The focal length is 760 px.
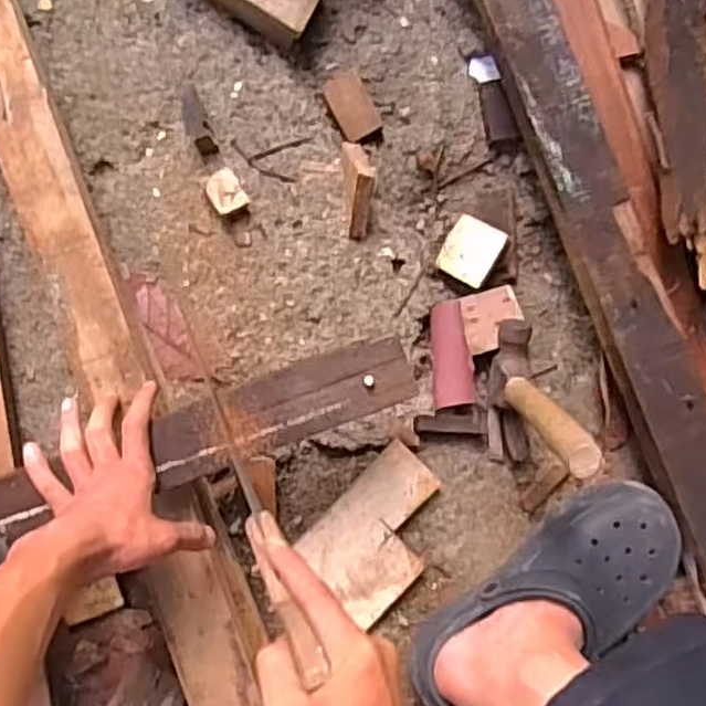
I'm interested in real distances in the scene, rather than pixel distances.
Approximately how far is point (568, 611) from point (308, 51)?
22.32 inches

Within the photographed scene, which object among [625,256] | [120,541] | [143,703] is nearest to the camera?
[120,541]

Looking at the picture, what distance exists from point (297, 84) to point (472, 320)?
0.935 ft

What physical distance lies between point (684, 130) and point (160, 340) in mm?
493

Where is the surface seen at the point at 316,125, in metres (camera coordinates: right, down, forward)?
(-0.038, -0.219, 0.752)

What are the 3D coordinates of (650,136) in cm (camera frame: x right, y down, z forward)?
(27.0, -19.8, 74.9)

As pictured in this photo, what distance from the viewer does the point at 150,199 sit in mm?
710

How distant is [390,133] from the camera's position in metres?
0.77

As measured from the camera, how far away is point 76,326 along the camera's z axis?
61.0cm

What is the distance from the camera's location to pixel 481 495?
0.73 m

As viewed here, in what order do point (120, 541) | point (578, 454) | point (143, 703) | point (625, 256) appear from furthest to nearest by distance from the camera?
point (625, 256), point (143, 703), point (578, 454), point (120, 541)

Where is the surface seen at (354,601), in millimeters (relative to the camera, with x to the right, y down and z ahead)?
(0, 228, 691)

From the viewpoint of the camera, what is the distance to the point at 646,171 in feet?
2.47

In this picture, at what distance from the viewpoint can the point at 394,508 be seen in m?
0.70

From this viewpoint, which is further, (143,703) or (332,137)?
(332,137)

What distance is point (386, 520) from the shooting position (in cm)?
70.2

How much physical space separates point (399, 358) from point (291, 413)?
91mm

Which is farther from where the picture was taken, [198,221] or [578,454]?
[198,221]

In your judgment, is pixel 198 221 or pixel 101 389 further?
pixel 198 221

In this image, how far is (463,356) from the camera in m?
0.74

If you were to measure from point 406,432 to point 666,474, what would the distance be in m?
0.23

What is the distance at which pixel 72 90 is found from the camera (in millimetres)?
704

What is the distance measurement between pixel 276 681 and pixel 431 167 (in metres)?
0.53
